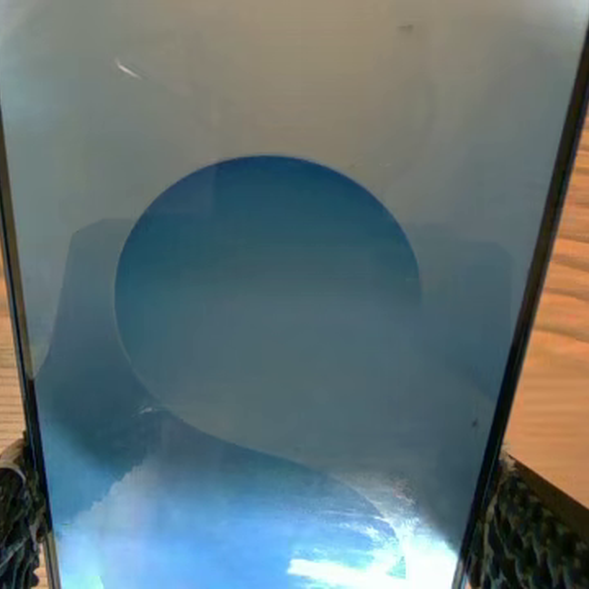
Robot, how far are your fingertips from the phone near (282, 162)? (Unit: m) about 0.057 m
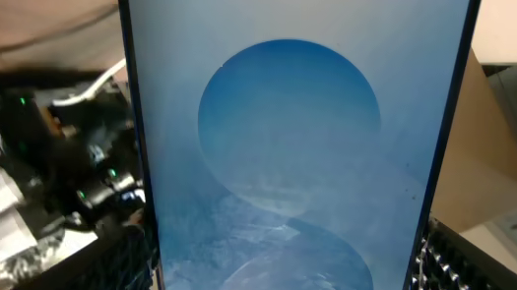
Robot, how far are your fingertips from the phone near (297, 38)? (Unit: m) about 0.056 m
